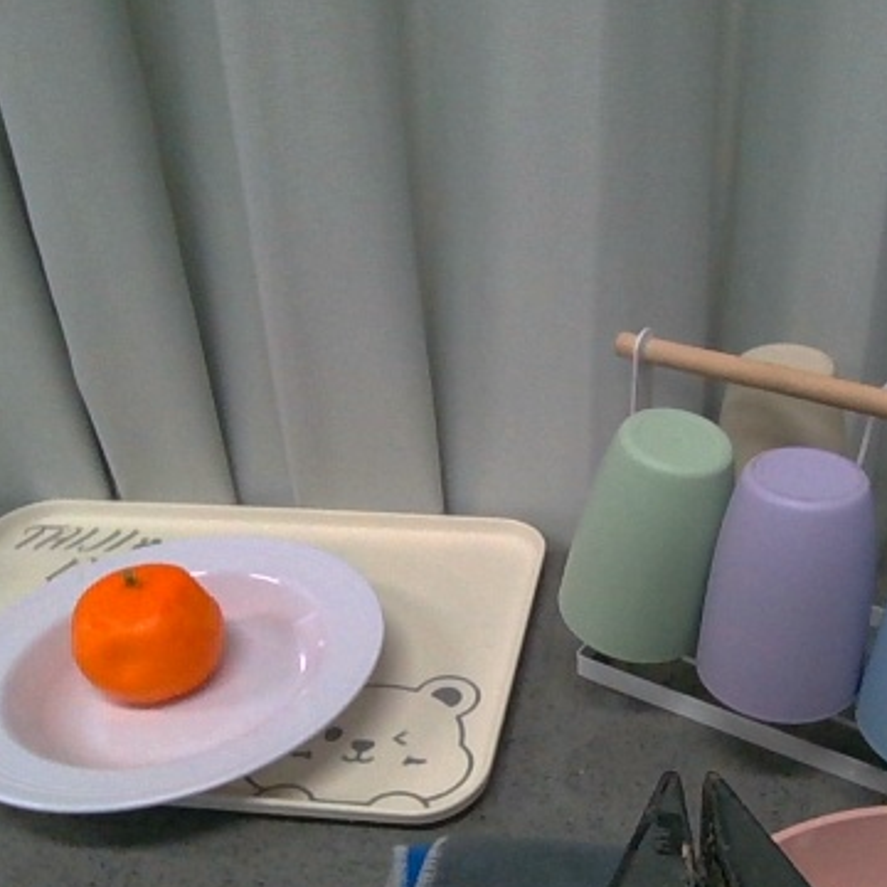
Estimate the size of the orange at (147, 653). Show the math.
True span ≈ 7.3 cm
Endpoints: (147, 565), (147, 703)
Span in pixels = 703 - 565 = 138 px
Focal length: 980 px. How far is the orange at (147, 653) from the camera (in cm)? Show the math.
Depth = focal length × true span / span in pixels = 980 × 7.3 / 138 = 51.8 cm
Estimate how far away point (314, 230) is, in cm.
54.9
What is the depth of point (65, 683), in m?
0.523
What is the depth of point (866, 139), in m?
0.509
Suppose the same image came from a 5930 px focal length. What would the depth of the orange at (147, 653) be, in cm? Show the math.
Depth = focal length × true span / span in pixels = 5930 × 7.3 / 138 = 313.7 cm
